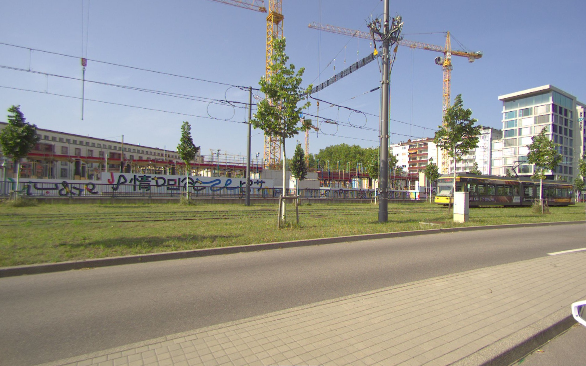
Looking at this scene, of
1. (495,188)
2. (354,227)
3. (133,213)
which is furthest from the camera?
(495,188)

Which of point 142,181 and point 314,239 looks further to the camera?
point 142,181

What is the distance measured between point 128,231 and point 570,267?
34.2ft

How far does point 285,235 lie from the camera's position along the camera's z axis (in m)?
8.33

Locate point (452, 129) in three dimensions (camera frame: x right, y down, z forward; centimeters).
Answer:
(772, -262, 1475)

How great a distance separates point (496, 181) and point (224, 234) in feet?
112

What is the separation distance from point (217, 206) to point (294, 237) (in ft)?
48.3

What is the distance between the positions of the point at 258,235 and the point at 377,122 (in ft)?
23.9

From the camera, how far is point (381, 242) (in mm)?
8016

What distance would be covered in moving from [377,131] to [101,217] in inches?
458

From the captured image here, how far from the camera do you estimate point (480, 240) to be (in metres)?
8.62

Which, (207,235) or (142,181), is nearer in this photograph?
(207,235)

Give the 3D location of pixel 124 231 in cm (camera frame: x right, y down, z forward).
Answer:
(-498, 128, 873)

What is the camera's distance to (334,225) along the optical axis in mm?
10700

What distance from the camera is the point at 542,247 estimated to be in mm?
7980

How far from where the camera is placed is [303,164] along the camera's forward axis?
91.6ft

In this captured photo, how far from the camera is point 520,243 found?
8400 millimetres

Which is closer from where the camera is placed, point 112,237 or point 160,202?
point 112,237

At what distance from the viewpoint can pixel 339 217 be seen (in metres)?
14.1

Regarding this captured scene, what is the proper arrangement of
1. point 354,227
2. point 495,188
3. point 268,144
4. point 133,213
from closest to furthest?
point 354,227, point 133,213, point 495,188, point 268,144

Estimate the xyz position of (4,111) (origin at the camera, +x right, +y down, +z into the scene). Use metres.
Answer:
(-17.06, -4.15, 17.65)

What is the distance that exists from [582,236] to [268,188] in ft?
112

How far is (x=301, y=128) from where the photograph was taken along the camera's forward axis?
10054 millimetres
